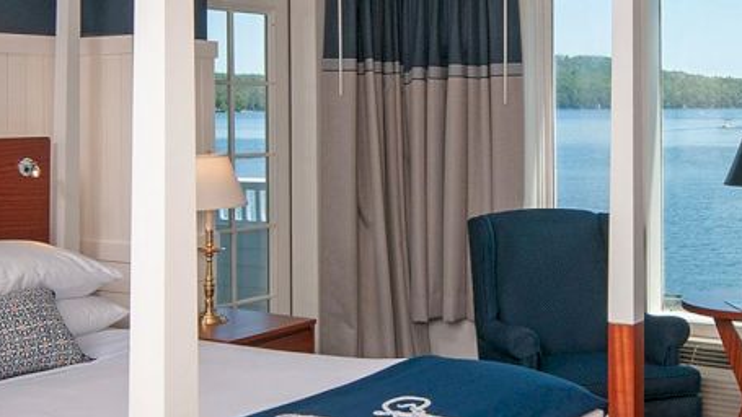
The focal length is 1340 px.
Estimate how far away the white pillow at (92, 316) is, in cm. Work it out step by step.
Edge pixels: (62, 318), (127, 309)
Actual size ≈ 19.4 cm
Apparent size = √((127 − 62)² + (318 − 309)²) = 66 px
Depth = focal length × actual size / apparent size = 1340 × 19.4 / 66 = 393.9 cm
